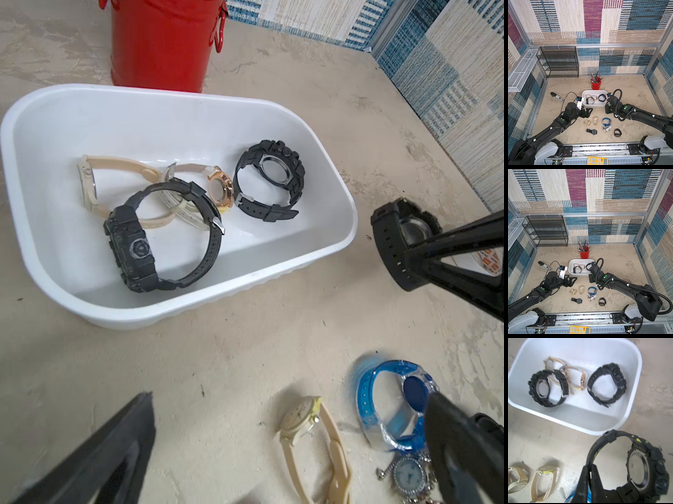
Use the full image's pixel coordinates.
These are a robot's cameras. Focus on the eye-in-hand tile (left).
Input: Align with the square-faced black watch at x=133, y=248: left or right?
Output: left
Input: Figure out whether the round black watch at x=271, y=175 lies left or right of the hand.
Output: left
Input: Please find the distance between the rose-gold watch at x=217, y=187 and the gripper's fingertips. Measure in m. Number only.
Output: 0.223
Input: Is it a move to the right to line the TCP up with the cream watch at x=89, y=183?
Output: no
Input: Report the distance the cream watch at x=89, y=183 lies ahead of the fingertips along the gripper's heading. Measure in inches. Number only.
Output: 5.5
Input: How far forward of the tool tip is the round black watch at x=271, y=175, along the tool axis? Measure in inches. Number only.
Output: 10.1
